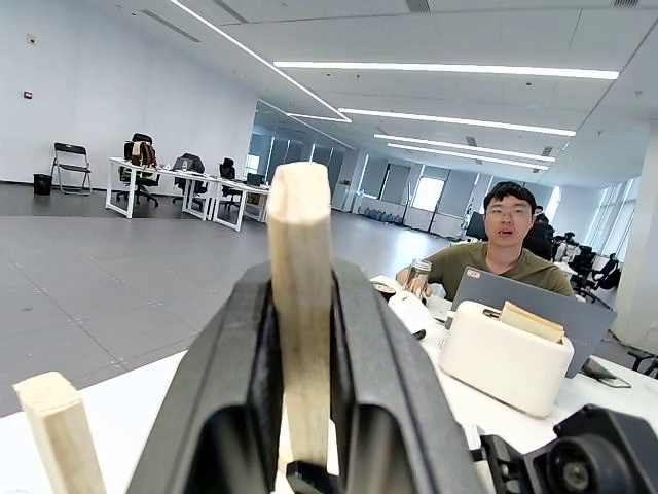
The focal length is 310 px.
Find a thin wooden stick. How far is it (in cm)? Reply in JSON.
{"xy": [309, 357], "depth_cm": 7.9}
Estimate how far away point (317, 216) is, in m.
0.064
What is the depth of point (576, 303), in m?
0.747
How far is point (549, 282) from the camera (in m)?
1.000
